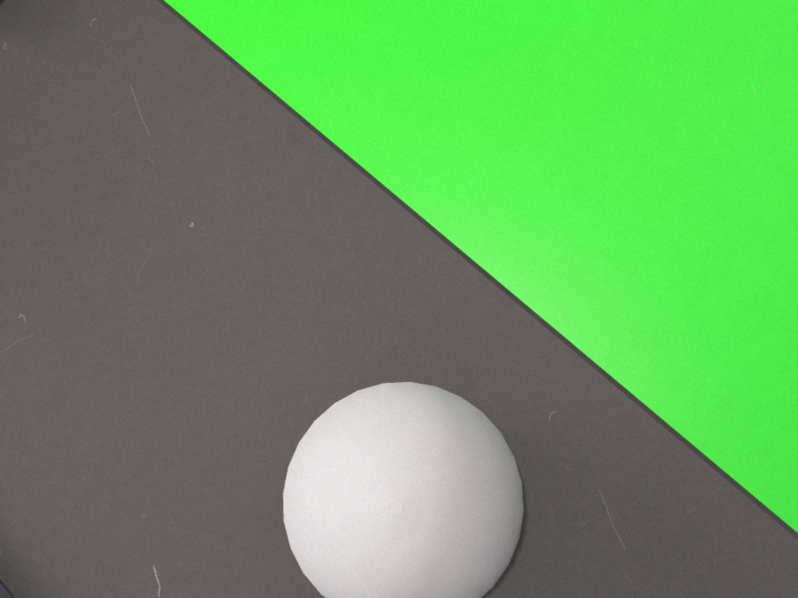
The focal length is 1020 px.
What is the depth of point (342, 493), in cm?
26.4
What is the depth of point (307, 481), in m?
0.273
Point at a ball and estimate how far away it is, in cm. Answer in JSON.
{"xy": [403, 497], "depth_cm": 26.0}
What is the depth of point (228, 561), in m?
0.328
